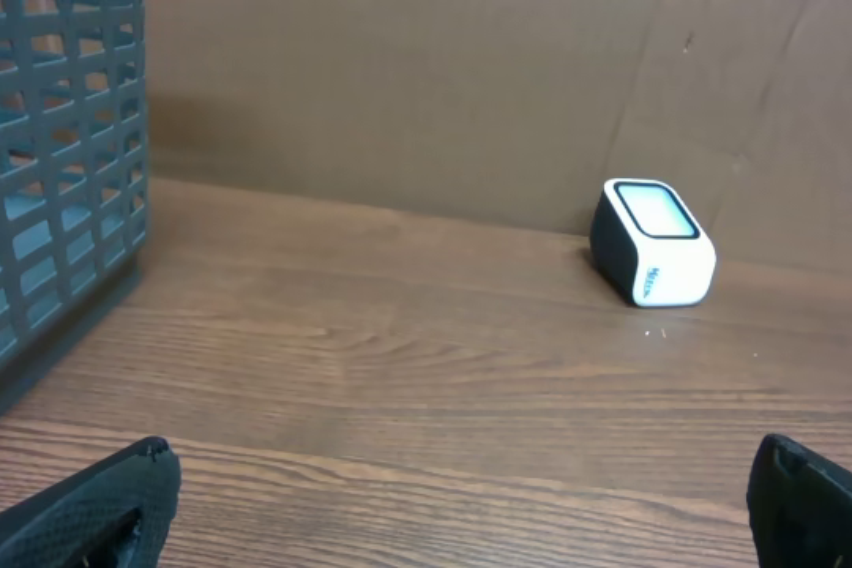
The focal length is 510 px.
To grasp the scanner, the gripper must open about 0.118m.
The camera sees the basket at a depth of 0.278m.
